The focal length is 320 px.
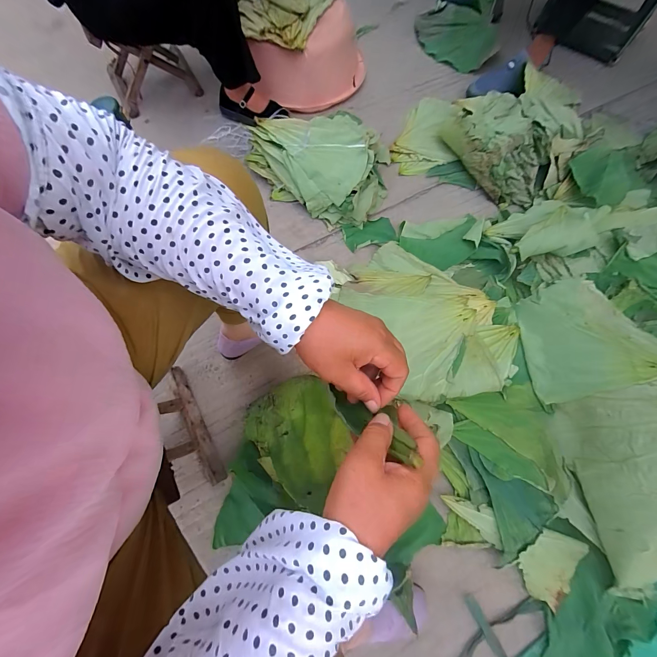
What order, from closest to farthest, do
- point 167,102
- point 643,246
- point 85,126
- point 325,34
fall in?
1. point 85,126
2. point 643,246
3. point 325,34
4. point 167,102

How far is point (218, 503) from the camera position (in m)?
0.684

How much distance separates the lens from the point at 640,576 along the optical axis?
0.593 m

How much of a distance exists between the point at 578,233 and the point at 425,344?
20.68 inches

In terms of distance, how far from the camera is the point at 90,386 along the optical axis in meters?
0.232

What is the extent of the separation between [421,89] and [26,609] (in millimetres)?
1538

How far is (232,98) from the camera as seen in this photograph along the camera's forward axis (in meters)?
1.094

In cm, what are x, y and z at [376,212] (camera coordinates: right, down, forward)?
(14.7, -35.2, 97.2)

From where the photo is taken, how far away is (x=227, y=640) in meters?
0.212

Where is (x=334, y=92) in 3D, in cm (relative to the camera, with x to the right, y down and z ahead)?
(2.2, -84.3, 114.1)

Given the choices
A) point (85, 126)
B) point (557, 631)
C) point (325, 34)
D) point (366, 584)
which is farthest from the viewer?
point (325, 34)

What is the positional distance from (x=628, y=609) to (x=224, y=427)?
0.906 m

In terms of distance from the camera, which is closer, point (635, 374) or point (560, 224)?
point (635, 374)

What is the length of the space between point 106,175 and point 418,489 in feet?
1.141

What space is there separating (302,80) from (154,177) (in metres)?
1.089

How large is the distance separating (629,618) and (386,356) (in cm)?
84.1

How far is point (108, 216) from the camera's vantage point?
27.1cm

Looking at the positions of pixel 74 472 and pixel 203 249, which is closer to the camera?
pixel 74 472

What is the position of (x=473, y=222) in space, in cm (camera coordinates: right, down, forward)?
(42.5, -31.0, 93.7)

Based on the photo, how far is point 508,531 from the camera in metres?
0.657

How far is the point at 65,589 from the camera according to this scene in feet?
0.659

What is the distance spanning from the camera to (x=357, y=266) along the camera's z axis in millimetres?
884

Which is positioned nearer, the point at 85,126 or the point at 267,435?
the point at 85,126
